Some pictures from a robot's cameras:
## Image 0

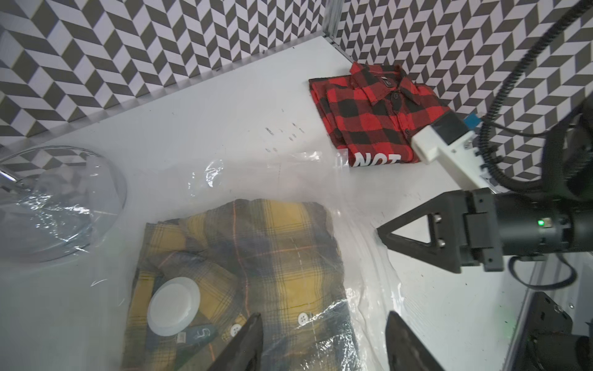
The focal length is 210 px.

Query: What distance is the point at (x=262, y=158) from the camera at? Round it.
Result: 37 centimeters
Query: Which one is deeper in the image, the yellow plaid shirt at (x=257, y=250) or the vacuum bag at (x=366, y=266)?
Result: the vacuum bag
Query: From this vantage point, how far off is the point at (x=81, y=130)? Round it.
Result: 32 centimeters
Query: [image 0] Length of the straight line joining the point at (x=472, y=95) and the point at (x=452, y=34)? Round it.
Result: 13 centimeters
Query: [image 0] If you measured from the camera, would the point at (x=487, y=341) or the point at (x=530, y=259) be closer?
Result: the point at (x=530, y=259)
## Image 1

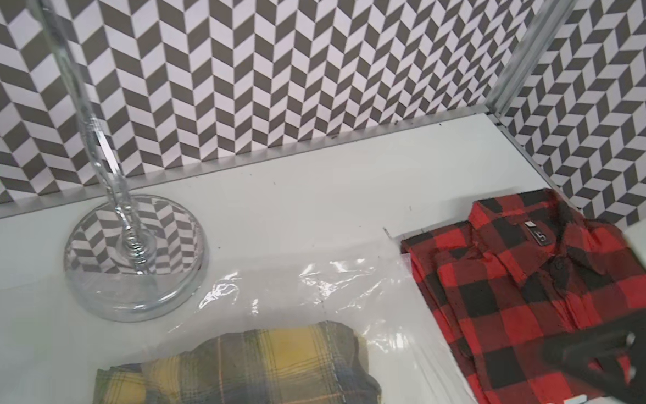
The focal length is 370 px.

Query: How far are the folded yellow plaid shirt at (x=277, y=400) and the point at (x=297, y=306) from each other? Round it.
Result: 13 centimeters
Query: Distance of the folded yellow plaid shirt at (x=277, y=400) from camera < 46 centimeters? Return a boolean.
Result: true
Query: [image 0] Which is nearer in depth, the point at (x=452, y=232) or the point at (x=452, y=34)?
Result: the point at (x=452, y=232)
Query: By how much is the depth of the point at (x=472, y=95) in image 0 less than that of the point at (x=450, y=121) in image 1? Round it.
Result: 21 centimeters
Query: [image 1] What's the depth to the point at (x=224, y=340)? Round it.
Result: 32 centimeters
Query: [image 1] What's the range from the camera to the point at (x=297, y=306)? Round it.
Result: 41 centimeters
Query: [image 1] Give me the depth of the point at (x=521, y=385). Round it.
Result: 39 centimeters
